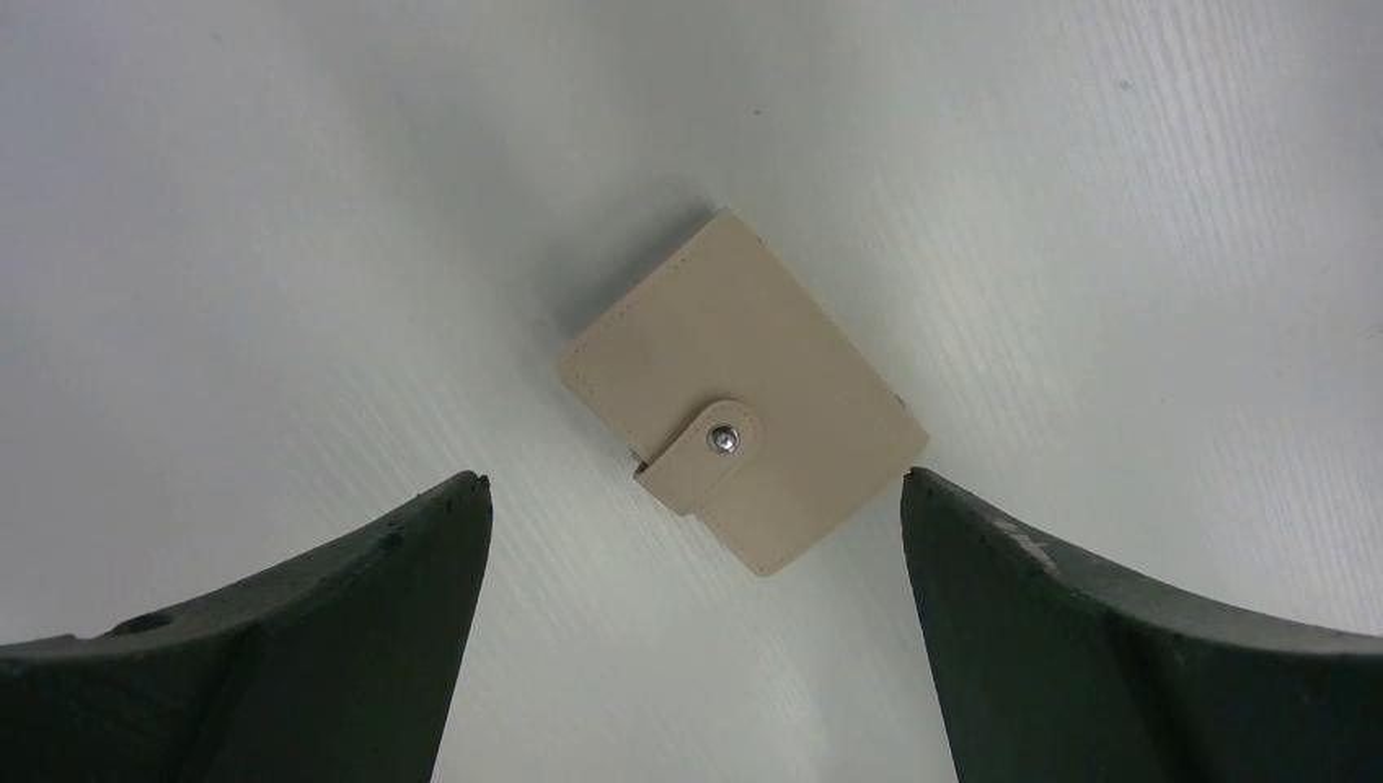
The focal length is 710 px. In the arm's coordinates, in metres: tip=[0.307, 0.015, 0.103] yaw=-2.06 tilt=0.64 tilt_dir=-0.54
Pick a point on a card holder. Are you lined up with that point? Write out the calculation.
Card holder: at (718, 371)
Going straight down, the gripper lands at: (686, 397)
Gap right in the picture ≈ 0.011 m
Gap up in the picture ≈ 0.008 m
Picture right, in the arm's axes = (cos(yaw), sin(yaw)) = (cos(-2.06), sin(-2.06)) = (-0.470, -0.883)
Picture up, in the arm's axes = (-sin(yaw), cos(yaw)) = (0.883, -0.470)
Move = gap right × picture right + gap up × picture up = 0.011 × (-0.470, -0.883) + 0.008 × (0.883, -0.470) = (0.002, -0.013) m
New position = tip + move = (0.307, 0.015) + (0.002, -0.013) = (0.309, 0.002) m
Distance to move = √(0.002² + (-0.013)²) = 0.013 m
Lined up (within 0.02 m)? 0.013 < 0.02, so yes
